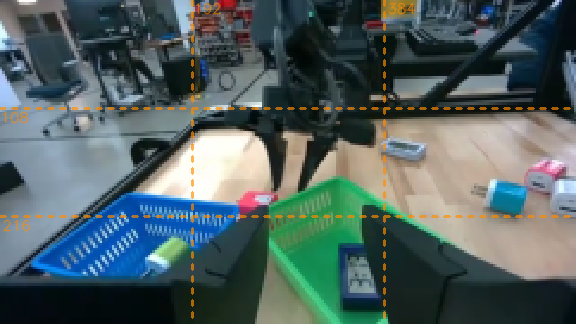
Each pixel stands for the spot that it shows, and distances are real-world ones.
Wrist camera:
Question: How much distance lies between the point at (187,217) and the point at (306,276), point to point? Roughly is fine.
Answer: 140 mm

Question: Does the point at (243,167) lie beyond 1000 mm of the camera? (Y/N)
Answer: N

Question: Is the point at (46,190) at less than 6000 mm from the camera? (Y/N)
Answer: Y

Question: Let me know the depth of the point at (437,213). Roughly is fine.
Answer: 331 mm

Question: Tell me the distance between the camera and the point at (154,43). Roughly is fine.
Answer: 4088 mm

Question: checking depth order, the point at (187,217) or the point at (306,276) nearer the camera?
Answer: The point at (306,276)

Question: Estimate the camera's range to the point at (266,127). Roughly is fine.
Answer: 355 mm

